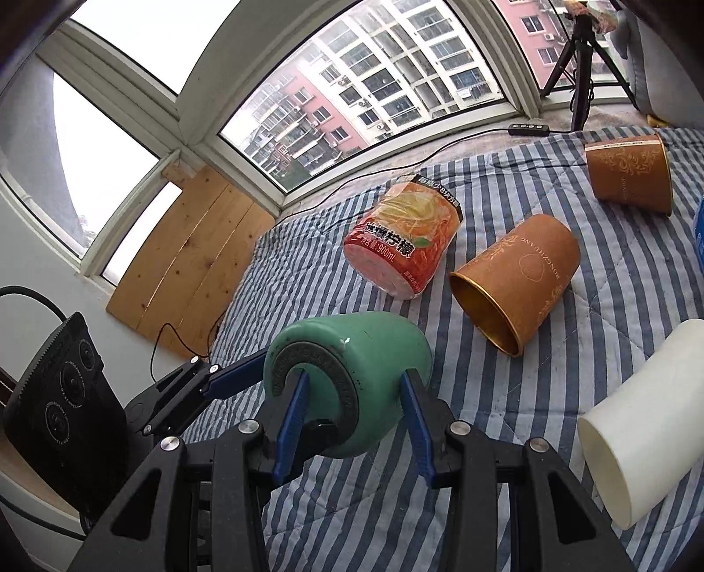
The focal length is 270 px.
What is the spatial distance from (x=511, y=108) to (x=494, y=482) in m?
0.512

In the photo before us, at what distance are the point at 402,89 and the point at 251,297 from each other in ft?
1.671

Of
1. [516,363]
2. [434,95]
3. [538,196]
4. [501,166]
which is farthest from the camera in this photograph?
[434,95]

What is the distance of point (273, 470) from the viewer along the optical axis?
6.6 centimetres

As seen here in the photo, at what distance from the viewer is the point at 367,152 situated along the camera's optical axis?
53.3 cm

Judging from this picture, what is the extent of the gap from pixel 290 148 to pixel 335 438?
2.223 feet

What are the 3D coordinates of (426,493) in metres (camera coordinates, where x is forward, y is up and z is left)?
(0.152, -0.132, -0.051)

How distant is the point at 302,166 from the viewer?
638 mm

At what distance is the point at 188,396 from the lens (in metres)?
0.134

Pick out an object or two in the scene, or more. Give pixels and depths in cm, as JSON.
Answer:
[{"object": "green cup", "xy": [352, 383], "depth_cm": 11.1}]

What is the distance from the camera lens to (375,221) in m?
0.214

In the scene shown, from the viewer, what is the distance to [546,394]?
138 millimetres

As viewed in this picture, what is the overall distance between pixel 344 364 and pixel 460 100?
0.519 metres

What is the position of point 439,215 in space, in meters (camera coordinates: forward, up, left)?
(0.216, 0.077, -0.074)

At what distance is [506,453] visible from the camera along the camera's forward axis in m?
0.068

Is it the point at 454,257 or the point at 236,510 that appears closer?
the point at 236,510

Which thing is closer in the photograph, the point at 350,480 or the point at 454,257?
the point at 350,480

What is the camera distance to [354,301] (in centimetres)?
31.1
